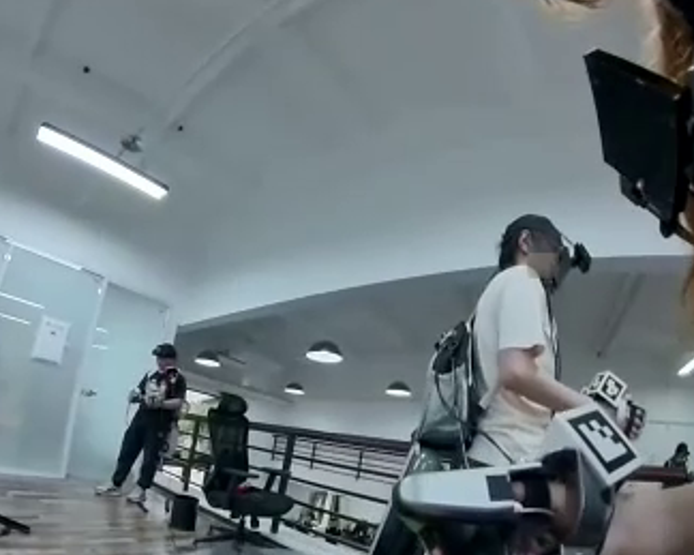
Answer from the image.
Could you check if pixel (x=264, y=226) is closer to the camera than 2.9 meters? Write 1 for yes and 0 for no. 0
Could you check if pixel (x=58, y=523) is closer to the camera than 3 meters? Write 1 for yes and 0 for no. 1
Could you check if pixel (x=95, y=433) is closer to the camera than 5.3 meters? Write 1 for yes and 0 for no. 1
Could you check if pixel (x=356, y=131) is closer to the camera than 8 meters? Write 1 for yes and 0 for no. 1
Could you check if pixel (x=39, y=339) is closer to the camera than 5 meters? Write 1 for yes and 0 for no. 1
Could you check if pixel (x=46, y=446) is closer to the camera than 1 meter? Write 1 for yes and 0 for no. 0
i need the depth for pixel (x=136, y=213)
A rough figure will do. It's roughly 3.7 meters from the lens.
